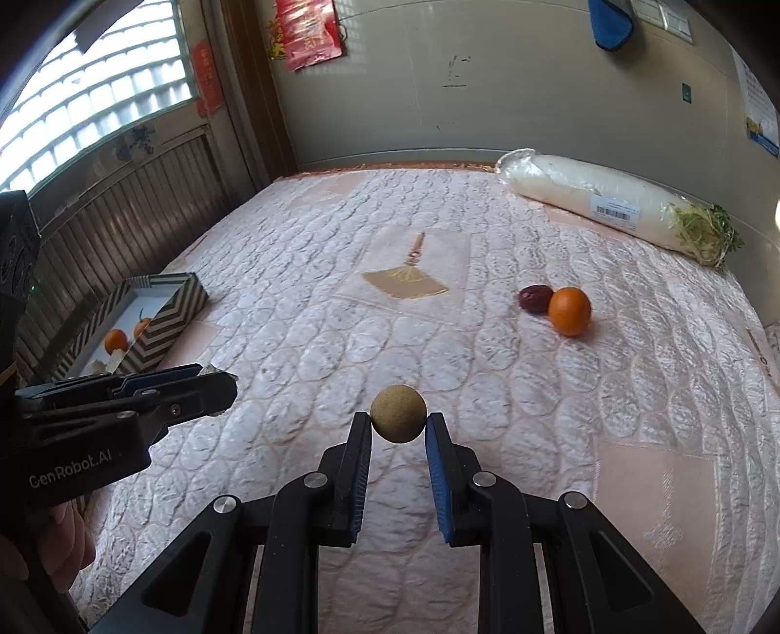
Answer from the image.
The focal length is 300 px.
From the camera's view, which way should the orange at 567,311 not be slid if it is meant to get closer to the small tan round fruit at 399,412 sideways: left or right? right
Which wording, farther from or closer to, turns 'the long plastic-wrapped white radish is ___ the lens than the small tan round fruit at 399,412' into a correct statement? farther from
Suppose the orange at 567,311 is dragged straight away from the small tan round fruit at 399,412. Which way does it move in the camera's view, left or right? right
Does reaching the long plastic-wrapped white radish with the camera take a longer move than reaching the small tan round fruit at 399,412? yes
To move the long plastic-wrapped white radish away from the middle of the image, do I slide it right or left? right
